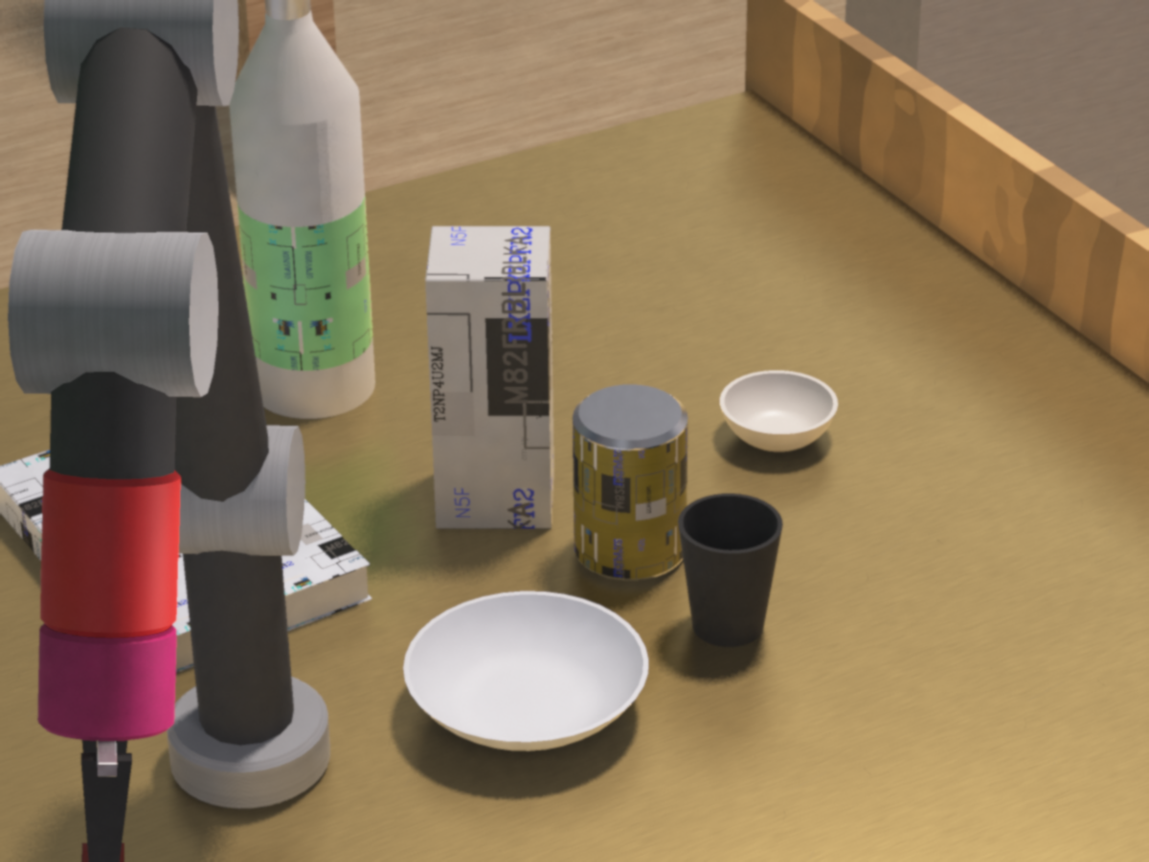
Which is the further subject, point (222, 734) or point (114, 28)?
point (222, 734)

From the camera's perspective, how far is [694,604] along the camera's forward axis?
1850mm

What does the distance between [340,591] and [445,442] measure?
0.12 m

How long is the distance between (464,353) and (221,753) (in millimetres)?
324

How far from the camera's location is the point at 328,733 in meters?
1.76

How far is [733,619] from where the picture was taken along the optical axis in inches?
72.51

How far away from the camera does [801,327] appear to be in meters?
2.18

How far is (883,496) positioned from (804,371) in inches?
6.55

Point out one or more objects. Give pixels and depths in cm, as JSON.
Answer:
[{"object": "bowl", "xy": [778, 409], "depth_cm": 207.6}, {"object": "cup", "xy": [729, 565], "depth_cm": 181.2}]

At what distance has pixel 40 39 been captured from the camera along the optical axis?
4.12 m

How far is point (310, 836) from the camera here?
1710 mm

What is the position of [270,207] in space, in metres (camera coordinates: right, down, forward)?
(-0.206, -0.151, 1.995)

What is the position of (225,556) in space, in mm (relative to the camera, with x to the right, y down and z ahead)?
(-196, 71, 1651)

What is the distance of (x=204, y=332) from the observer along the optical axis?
4.278ft

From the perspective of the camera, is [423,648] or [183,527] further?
[423,648]

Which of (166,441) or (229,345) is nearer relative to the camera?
(166,441)

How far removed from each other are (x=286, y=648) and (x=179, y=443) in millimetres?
177

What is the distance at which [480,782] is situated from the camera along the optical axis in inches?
68.89
